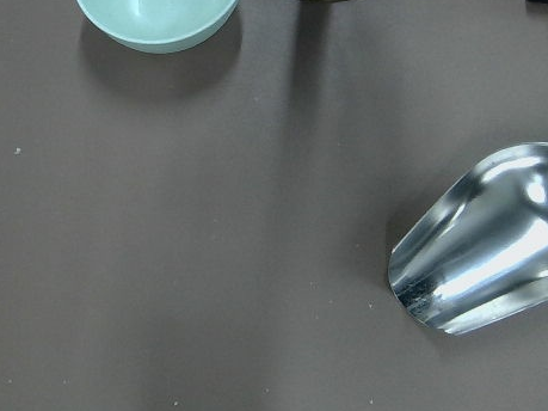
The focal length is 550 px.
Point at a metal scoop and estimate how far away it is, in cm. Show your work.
Location: (497, 249)
Edge pixels: (467, 172), (523, 308)
Size in the image = √((523 - 467)² + (308 - 172)²) = 147 px
True size ≈ 9.3 cm
Distance = focal length × true size / size in the image = 550 × 9.3 / 147 = 34.8 cm
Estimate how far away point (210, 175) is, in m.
0.423
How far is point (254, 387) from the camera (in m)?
0.382
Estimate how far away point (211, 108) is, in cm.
43.6
